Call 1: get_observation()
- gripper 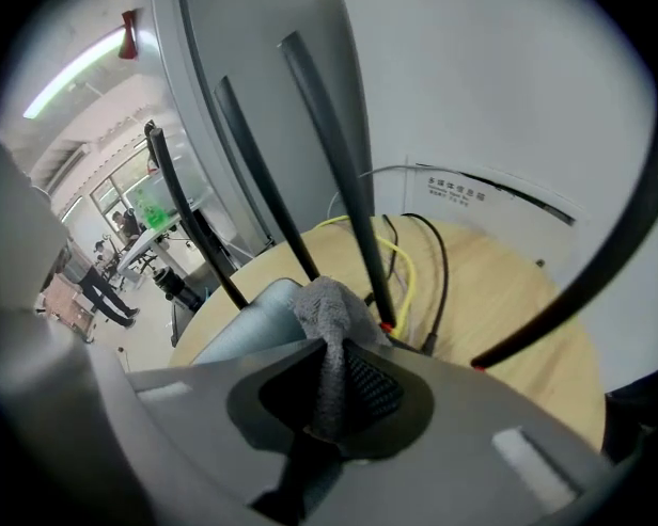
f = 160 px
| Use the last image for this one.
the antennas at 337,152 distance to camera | 6.4 centimetres |
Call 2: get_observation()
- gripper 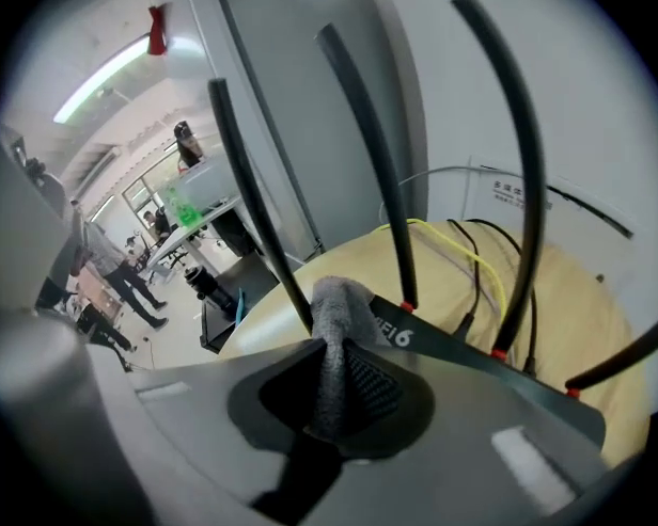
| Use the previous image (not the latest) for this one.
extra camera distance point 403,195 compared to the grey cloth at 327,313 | 21.3 centimetres |
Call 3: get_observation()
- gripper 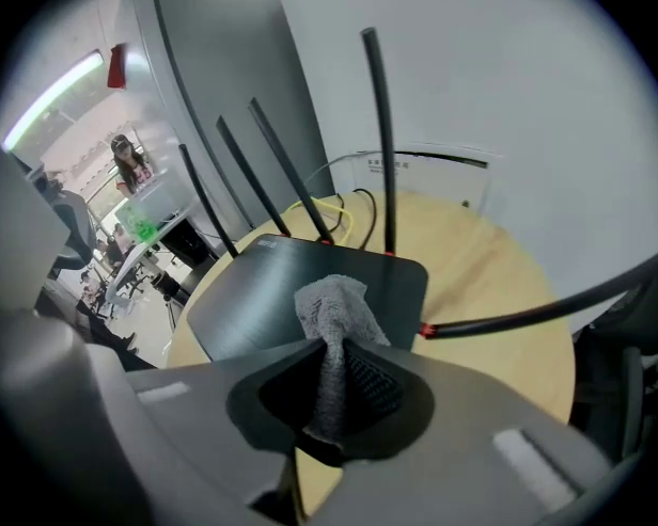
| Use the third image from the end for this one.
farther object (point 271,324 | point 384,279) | point 271,324 |
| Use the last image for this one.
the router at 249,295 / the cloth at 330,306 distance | 10.7 centimetres |
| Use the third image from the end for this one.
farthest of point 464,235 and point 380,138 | point 380,138 |
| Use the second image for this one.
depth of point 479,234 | 19.8 centimetres |
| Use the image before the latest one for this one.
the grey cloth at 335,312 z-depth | 11.2 centimetres |
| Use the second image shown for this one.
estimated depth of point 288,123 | 21.1 centimetres |
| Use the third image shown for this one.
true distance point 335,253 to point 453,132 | 30.9 centimetres |
